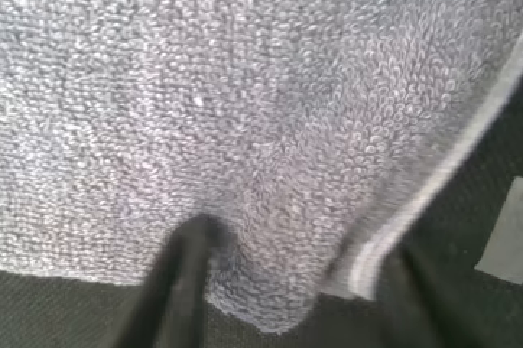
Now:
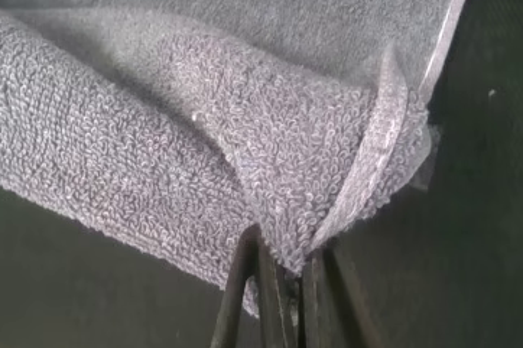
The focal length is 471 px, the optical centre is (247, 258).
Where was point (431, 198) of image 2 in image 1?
out of view
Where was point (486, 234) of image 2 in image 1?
out of view
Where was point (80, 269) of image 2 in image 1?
out of view
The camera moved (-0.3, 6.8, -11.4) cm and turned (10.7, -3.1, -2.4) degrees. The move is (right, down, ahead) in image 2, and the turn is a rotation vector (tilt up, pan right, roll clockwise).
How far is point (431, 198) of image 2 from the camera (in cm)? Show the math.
Same point in image 1: out of view, so can't triangulate
Depth ≈ 23.2 cm
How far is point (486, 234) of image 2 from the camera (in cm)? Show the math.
Same point in image 1: out of view, so can't triangulate
Depth ≈ 23.3 cm
